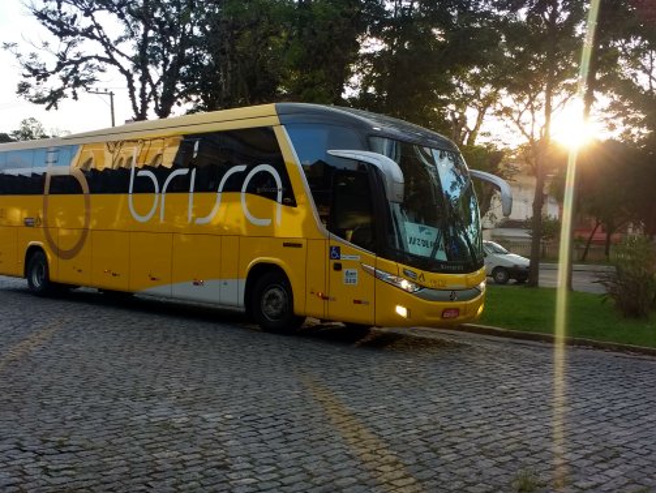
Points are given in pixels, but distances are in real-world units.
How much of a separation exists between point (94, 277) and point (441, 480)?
495 inches

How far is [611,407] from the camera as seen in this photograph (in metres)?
7.80

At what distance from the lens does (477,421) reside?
699 centimetres

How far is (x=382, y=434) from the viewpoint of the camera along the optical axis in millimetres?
6380

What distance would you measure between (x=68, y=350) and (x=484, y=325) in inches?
288

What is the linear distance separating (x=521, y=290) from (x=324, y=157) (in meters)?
9.85

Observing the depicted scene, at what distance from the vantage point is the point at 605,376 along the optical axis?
32.0ft

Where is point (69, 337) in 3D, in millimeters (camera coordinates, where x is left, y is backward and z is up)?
(3770, -11473, -1323)

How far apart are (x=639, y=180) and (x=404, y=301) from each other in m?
42.6

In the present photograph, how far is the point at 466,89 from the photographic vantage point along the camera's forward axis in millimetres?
25983

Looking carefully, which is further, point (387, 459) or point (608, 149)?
point (608, 149)

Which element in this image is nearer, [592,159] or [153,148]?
[153,148]

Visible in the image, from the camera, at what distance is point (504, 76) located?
20857mm

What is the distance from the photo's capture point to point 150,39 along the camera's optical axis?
2830 centimetres

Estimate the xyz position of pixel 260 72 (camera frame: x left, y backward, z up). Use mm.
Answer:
(2064, -24030, 5293)

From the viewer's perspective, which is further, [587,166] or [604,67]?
[587,166]

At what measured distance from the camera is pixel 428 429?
21.7 ft

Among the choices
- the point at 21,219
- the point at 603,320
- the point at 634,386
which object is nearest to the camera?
the point at 634,386

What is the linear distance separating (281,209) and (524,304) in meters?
6.53

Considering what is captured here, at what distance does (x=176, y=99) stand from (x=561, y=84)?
48.8 feet

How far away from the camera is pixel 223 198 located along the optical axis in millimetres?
13705

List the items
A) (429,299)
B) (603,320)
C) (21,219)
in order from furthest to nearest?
1. (21,219)
2. (603,320)
3. (429,299)

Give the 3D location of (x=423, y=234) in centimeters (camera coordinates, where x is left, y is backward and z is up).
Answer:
(-138, -1148, 18)
